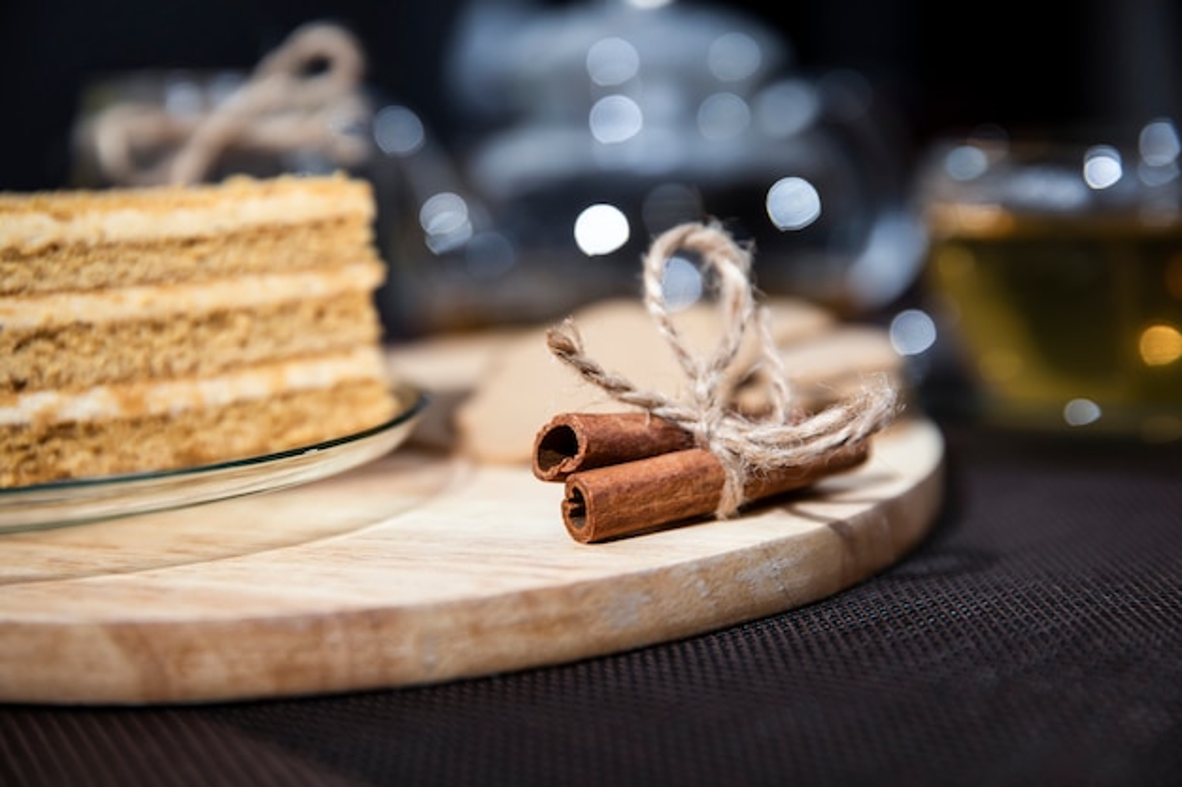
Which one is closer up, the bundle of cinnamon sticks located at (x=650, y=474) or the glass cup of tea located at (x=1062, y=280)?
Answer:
bundle of cinnamon sticks
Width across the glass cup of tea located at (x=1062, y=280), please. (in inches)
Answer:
3.3
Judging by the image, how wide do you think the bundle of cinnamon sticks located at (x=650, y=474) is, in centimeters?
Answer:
2.2
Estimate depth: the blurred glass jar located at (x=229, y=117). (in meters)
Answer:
0.482
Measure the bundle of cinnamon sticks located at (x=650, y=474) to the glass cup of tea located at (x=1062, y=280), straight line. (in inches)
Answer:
6.8
